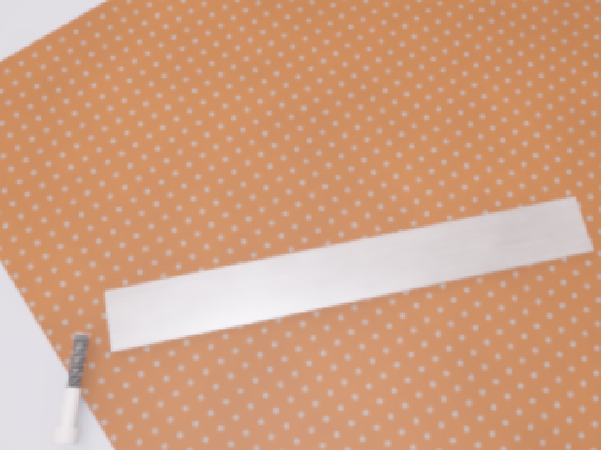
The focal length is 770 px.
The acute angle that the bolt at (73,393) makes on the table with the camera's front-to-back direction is 0 deg.
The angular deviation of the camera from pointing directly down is 15 deg.
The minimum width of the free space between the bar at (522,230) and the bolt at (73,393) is 9 mm.
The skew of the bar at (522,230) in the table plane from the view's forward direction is 74 deg.
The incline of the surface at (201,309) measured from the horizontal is 0 deg.
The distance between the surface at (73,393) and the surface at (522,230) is 239 mm.
